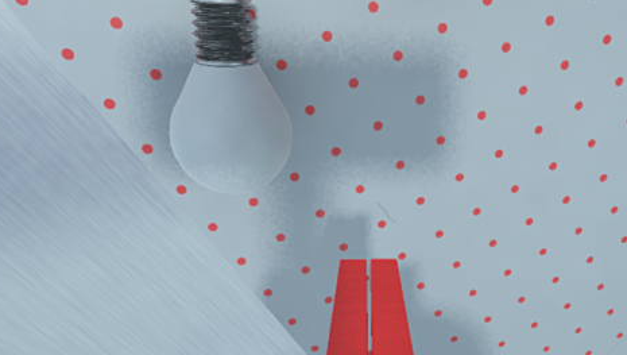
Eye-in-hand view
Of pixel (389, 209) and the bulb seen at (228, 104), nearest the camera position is the bulb seen at (228, 104).
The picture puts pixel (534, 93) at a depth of 7.6 in.
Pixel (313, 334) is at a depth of 8.7 in.
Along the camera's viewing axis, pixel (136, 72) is 7.0 in out.
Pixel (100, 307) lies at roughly 8.1 in from the camera.
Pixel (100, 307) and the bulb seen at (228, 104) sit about 4.0 in from each other.
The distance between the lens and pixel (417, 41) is 7.2 in.
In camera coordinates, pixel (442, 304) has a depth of 8.7 in.
